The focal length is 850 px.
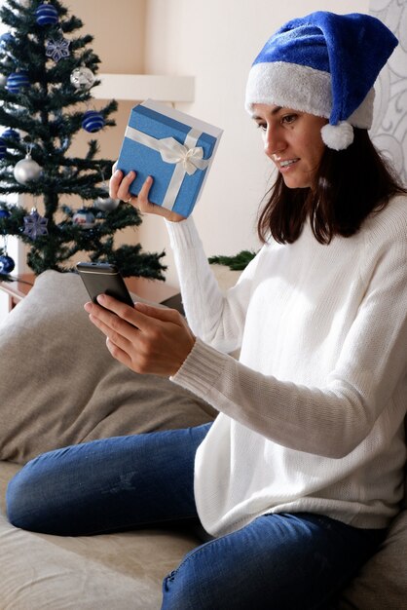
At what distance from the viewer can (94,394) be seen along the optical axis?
2.04 metres

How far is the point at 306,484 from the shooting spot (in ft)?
4.61

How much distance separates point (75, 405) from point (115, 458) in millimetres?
397

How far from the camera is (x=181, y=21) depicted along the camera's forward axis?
3.39 meters

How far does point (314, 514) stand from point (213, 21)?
7.40 feet

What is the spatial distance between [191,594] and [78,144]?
2.58 meters

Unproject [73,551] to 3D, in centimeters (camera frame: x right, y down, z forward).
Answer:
(-24, 45, 155)

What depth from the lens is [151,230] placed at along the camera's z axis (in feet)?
12.2

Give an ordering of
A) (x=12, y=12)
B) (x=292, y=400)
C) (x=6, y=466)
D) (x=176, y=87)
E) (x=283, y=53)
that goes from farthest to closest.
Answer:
(x=176, y=87), (x=12, y=12), (x=6, y=466), (x=283, y=53), (x=292, y=400)

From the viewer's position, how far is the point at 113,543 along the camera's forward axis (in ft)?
5.25

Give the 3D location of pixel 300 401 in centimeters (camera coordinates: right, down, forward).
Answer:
(14, 14, 125)

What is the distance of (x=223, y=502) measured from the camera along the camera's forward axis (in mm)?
1573

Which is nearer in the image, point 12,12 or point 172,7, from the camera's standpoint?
point 12,12

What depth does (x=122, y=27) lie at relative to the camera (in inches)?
141

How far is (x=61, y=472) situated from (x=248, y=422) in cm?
57

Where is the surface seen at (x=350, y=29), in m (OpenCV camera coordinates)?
(0.24, -0.46, 1.41)

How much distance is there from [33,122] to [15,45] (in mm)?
232

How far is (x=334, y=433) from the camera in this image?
125 centimetres

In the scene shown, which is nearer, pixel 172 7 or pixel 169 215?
pixel 169 215

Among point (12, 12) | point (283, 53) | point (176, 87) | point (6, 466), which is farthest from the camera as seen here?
point (176, 87)

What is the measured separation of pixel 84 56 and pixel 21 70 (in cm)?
20

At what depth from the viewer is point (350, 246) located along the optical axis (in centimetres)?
146

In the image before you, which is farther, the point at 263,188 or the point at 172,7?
the point at 172,7
